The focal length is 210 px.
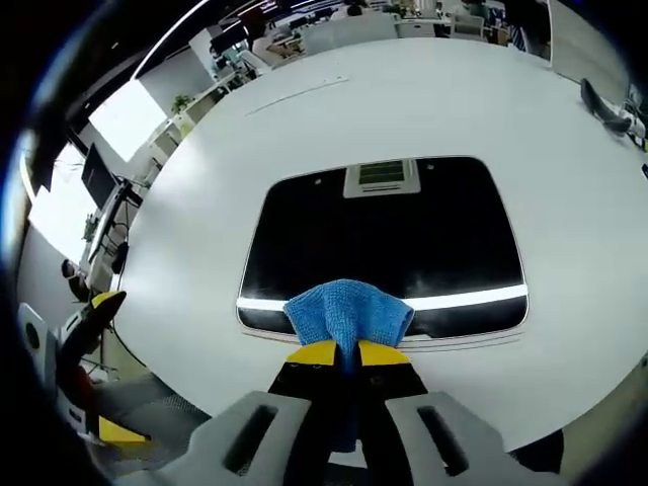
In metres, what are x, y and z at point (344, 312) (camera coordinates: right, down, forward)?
(0.004, 0.035, 0.110)

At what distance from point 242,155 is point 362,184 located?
238mm

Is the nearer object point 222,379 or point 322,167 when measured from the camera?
point 222,379

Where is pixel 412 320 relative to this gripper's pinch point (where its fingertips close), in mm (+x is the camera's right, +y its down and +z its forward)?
(38, -7, 0)

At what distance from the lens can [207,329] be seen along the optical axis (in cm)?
17.5

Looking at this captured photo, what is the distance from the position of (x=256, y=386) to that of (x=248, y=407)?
0.366ft

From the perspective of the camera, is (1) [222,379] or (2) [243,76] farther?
(2) [243,76]

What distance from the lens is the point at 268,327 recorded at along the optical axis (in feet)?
0.511

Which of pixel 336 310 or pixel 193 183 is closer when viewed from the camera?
pixel 336 310

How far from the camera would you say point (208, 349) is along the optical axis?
0.539 feet

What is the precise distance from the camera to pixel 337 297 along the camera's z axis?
0.115 meters

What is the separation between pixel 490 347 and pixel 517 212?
119 mm

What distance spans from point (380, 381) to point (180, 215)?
383 mm

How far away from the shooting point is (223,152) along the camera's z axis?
0.352 metres

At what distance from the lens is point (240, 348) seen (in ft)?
0.514

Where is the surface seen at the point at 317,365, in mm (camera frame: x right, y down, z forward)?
(-8, 52, 83)

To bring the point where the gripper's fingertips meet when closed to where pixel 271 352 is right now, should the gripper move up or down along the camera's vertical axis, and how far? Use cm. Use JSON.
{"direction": "down", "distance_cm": 2.9}

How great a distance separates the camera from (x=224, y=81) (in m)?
2.682

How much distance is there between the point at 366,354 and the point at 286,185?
0.633 feet

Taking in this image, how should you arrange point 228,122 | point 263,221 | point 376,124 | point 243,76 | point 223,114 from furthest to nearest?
point 243,76 > point 223,114 > point 228,122 > point 376,124 > point 263,221

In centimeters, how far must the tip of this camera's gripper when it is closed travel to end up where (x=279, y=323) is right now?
6.2

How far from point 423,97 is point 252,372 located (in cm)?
41.0

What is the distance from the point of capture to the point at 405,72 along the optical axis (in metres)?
0.327

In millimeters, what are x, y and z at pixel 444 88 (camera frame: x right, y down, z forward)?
(189, -276, 259)

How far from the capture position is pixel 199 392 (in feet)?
0.471

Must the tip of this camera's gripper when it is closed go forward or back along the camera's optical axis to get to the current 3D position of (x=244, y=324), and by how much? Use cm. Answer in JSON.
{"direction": "forward", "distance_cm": 3.6}

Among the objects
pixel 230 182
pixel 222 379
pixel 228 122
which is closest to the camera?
pixel 222 379
